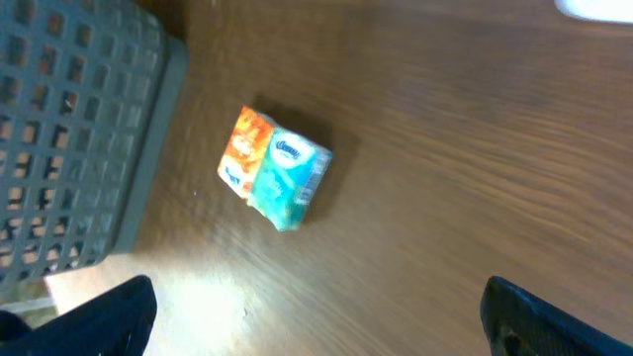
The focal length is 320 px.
Input: What is the lateral distance, with direction, from the gripper tips to the orange box at pixel (251, 134)? Round it.
Output: 0.06 metres left
Input: how far ahead of the gripper tips is the orange box at pixel (251, 134) along its axis
Round it.
Output: 0.22 metres
